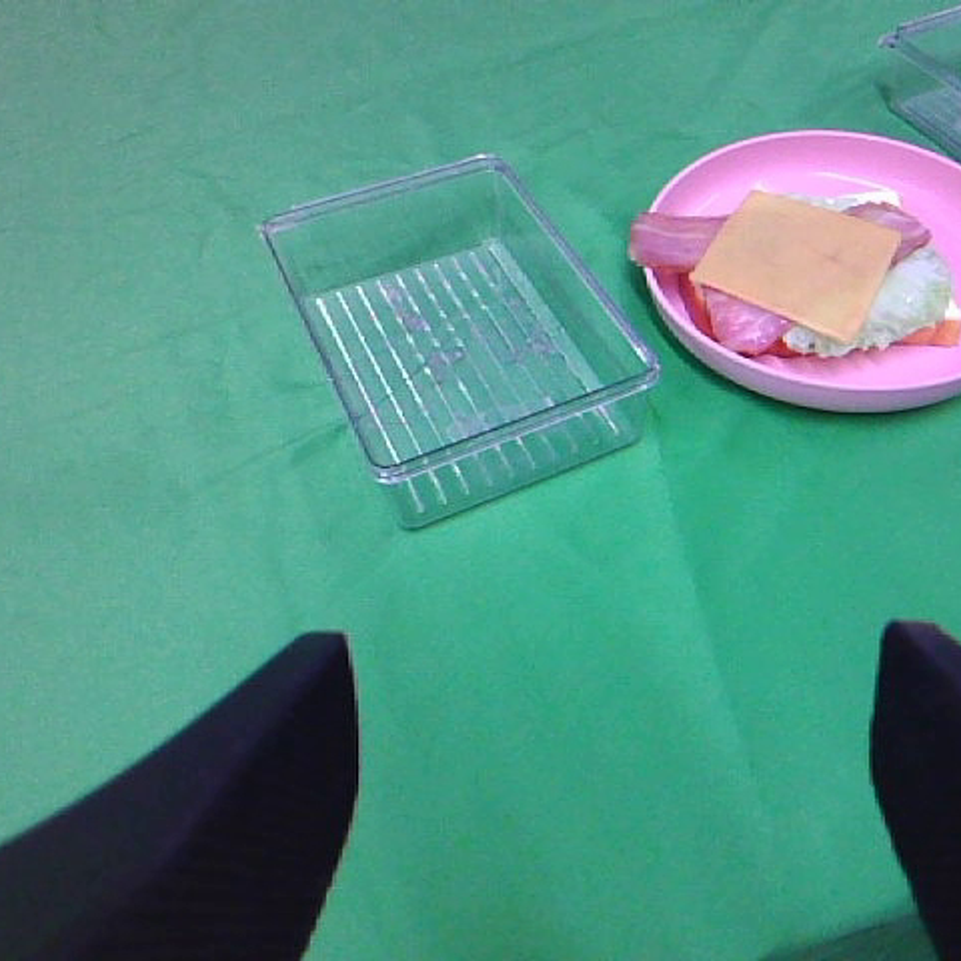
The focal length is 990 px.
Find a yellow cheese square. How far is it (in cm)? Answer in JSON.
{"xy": [785, 255], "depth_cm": 49.5}
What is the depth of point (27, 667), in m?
0.393
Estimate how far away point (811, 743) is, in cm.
37.2
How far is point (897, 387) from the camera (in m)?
0.453
